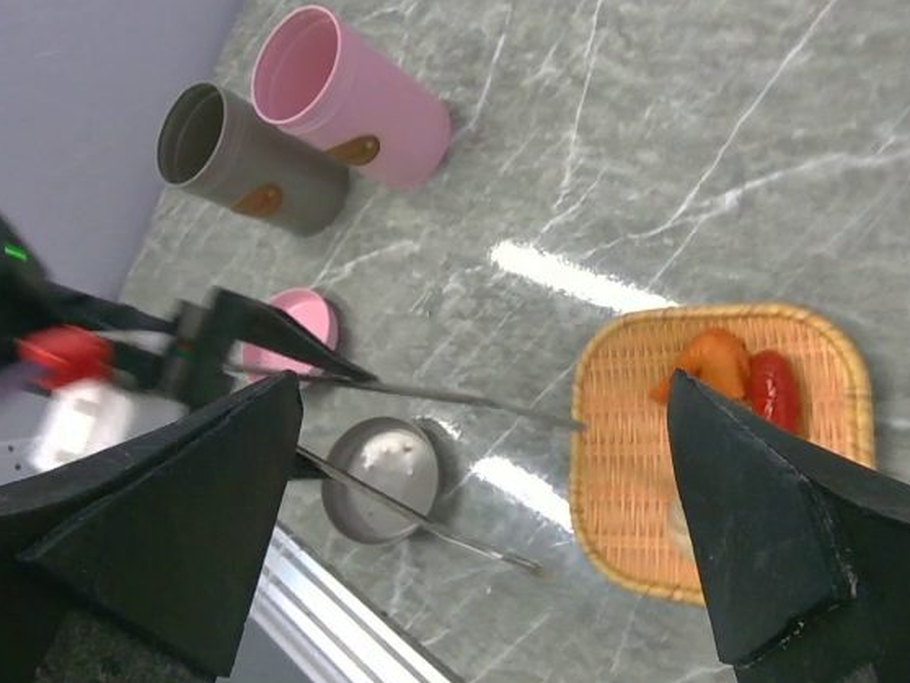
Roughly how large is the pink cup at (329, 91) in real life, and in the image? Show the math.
True span ~ 18.6 cm
Endpoints: (266, 41), (432, 173)
Span in the image = sqrt((432 - 266)**2 + (173 - 41)**2) = 212 px
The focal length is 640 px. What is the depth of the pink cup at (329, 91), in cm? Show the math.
Depth = focal length * true span / span in the image = 640 * 18.6 / 212 = 56.2 cm
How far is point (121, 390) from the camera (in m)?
0.242
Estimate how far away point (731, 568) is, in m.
0.106
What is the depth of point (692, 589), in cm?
42.1
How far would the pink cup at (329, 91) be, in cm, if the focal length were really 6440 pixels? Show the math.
Depth = focal length * true span / span in the image = 6440 * 18.6 / 212 = 565.0 cm
